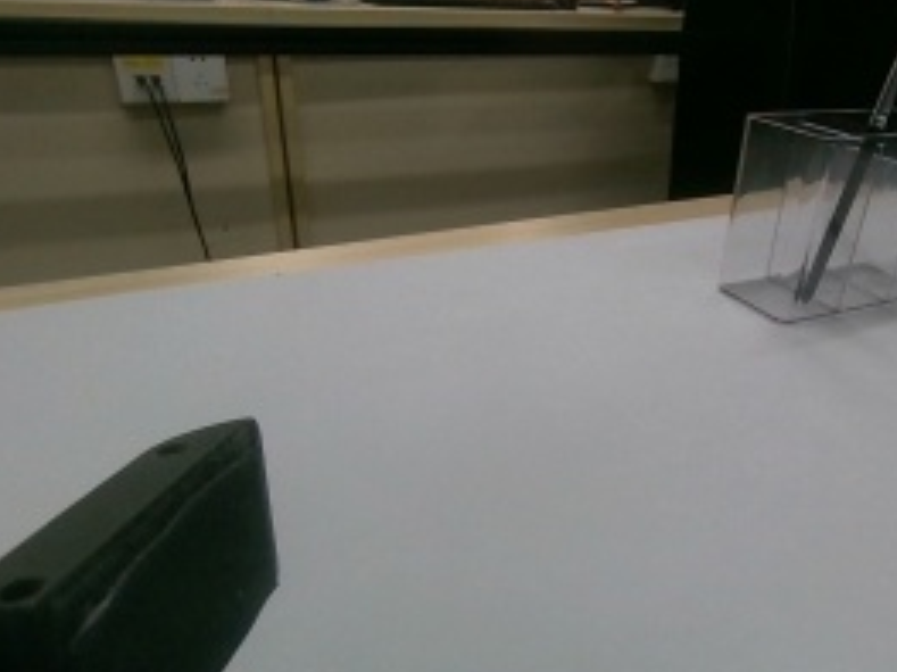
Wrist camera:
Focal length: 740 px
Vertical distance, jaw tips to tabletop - 10 cm.
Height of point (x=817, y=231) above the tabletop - 5 cm.
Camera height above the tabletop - 16 cm.
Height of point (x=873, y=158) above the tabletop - 9 cm.
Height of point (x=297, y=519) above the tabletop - 0 cm.
